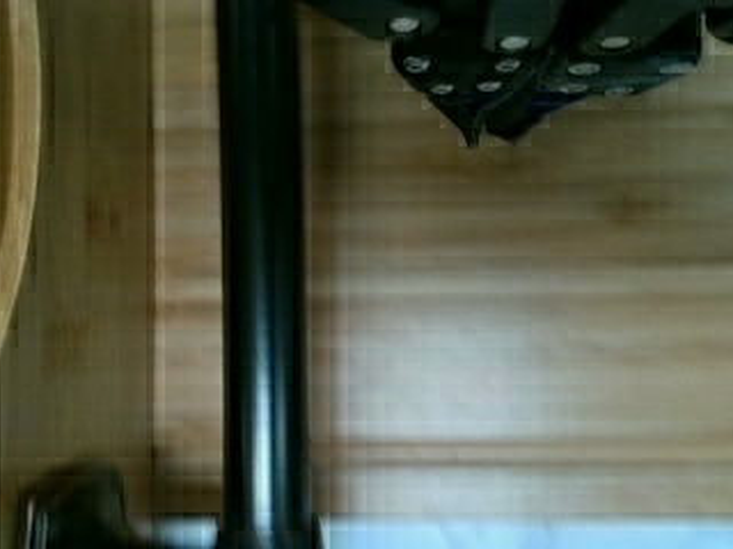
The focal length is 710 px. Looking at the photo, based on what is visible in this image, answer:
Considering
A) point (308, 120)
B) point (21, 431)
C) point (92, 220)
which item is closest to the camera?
point (21, 431)

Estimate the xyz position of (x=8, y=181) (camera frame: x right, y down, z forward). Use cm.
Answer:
(-8.2, -2.1, 15.9)

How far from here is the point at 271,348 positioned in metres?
0.172

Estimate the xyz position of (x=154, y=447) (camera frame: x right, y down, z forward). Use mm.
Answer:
(-69, 57, 231)

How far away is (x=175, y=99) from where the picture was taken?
0.244 meters

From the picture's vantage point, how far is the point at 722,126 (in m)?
0.229

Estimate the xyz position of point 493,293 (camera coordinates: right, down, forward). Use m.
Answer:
(0.041, 0.006, 0.229)

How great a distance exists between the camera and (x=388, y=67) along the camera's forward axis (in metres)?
0.239

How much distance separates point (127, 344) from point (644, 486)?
0.164m

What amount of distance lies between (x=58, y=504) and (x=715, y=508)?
0.610 ft

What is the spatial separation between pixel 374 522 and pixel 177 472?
6.6 centimetres

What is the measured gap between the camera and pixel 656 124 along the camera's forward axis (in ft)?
0.757

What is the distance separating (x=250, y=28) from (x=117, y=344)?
99mm

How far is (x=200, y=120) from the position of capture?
0.243 m

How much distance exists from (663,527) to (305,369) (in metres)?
0.127

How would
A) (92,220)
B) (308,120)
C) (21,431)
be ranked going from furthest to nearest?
1. (308,120)
2. (92,220)
3. (21,431)

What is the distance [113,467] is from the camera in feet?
0.644

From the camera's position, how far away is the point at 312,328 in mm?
232

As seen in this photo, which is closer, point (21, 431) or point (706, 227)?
point (21, 431)

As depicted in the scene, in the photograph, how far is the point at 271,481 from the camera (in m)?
0.167

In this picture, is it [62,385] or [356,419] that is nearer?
[62,385]

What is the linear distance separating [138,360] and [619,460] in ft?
0.502

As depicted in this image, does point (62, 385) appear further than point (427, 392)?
No
